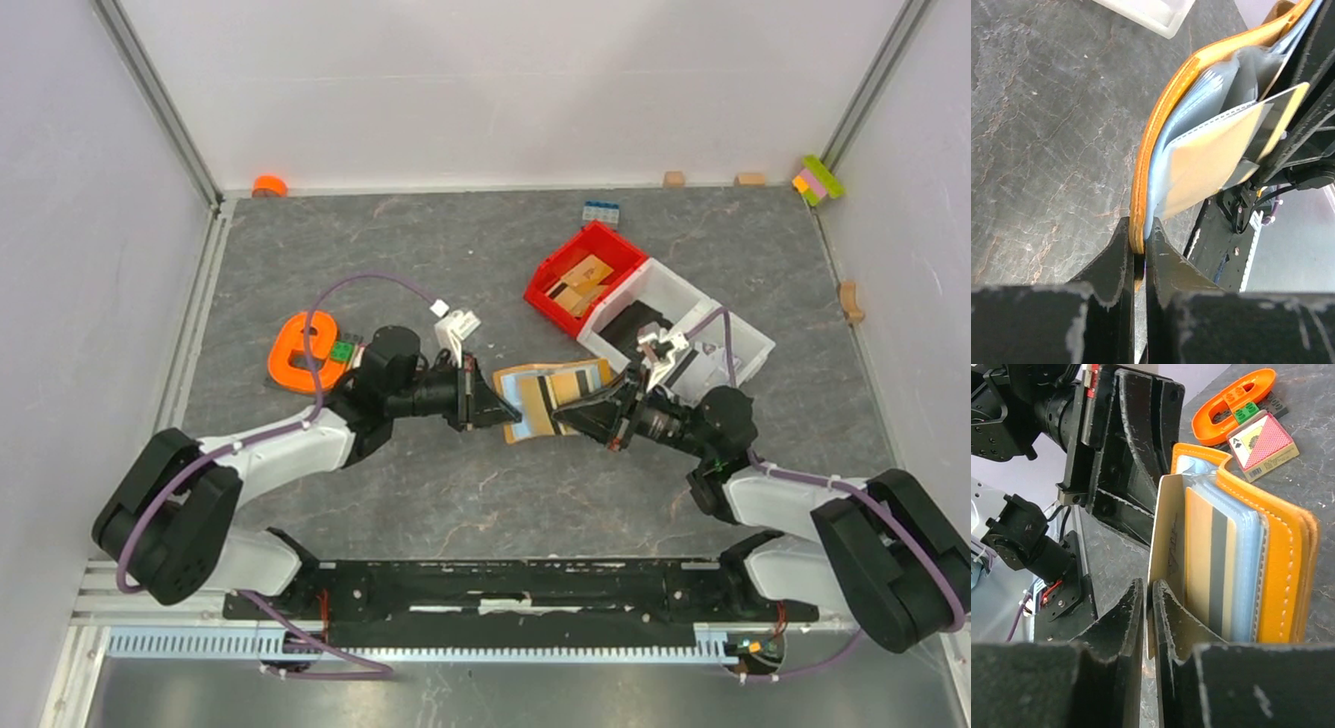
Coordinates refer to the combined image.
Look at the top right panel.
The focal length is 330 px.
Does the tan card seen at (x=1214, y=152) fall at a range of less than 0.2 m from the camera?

Yes

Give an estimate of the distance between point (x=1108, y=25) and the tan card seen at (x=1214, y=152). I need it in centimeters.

26.8 cm

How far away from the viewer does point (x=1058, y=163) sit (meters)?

0.263 m

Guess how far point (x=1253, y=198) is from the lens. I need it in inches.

19.3 in

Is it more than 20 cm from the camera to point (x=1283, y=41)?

No

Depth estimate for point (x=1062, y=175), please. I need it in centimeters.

26.4 cm

